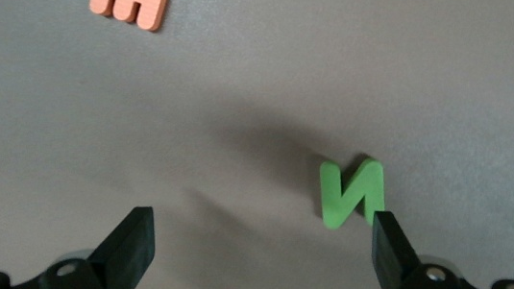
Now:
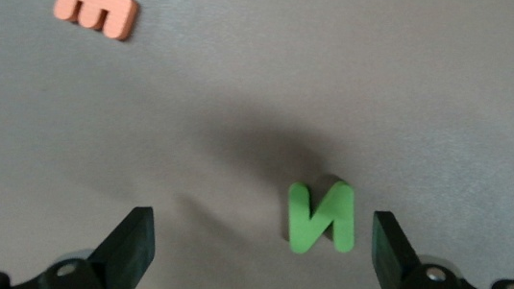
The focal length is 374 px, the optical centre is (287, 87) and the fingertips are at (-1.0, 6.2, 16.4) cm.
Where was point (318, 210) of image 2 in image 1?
[349, 187]
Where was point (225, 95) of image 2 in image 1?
[254, 80]
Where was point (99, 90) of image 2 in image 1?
[134, 80]
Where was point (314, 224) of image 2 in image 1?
[346, 200]
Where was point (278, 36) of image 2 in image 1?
[303, 22]
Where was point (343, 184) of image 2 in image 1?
[372, 161]
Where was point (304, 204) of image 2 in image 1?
[335, 181]
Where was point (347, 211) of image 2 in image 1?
[377, 187]
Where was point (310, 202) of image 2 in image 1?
[341, 179]
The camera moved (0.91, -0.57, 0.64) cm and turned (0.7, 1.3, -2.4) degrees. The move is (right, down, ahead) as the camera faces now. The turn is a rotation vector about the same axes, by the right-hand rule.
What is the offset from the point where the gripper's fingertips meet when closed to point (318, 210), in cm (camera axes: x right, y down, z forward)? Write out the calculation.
Match in image 1: (349, 187)
Lens distortion: small
With the camera's turn undone = (349, 187) rotated by (-0.7, -1.3, 2.4) degrees = (336, 194)
Disparity in x = 336 − 318 = 18 px
Pixels from centre = 336 − 287 = 49 px
Depth = (focal length × move right − pixels from centre × move ahead) / disparity = (374 × 0.91 − 49 × 0.64) / 18 = (340.34 − 31.36) / 18 = 308.98 / 18 = 17.2 cm
Right of the camera = (x − centre x) × depth / focal length = (318 − 287) × 17.2 / 374 = 1.4 cm
Down from the camera = (y − centre y) × depth / focal length = (210 − 87) × 17.2 / 374 = 5.7 cm
Offset = (right, down, depth) − fingertips = (1.4, 5.7, 17.2) − (-1.0, 6.2, 16.4) = (2.4, -0.5, 0.8) cm
Is that point where the fingertips would close? maybe
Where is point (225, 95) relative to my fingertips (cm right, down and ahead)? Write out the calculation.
Match in image 1: (254, 80)
Lens distortion: small
With the camera's turn undone = (254, 80) rotated by (-0.7, -1.3, 2.4) degrees = (246, 83)
Disparity in x = 246 − 225 = 21 px
Pixels from centre = 246 − 287 = -41 px
Depth = (focal length × move right − pixels from centre × move ahead) / disparity = (374 × 0.91 − (-41) × 0.64) / 21 = (340.34 − (-26.24)) / 21 = 366.58 / 21 = 17.5 cm
Right of the camera = (x − centre x) × depth / focal length = (225 − 287) × 17.5 / 374 = -2.9 cm
Down from the camera = (y − centre y) × depth / focal length = (95 − 87) × 17.5 / 374 = 0.4 cm
Offset = (right, down, depth) − fingertips = (-2.9, 0.4, 17.5) − (-1.0, 6.2, 16.4) = (-1.9, -5.8, 1.1) cm
Is that point where the fingertips would close? no
